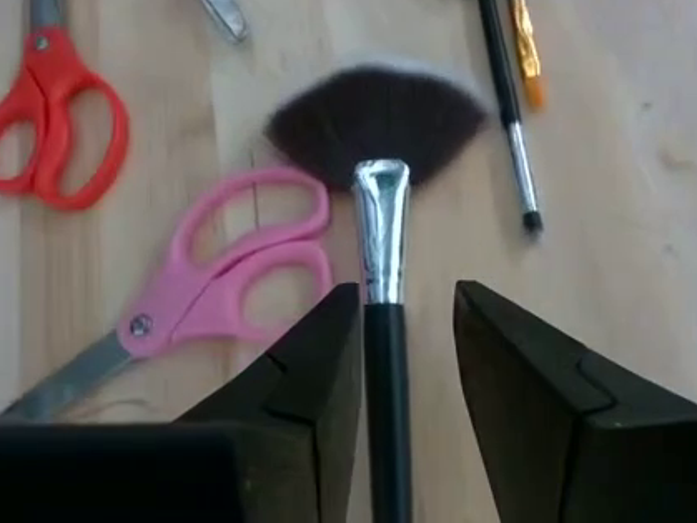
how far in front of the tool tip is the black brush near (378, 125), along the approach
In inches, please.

3.2in ahead.

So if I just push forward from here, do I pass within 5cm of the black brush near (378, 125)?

yep

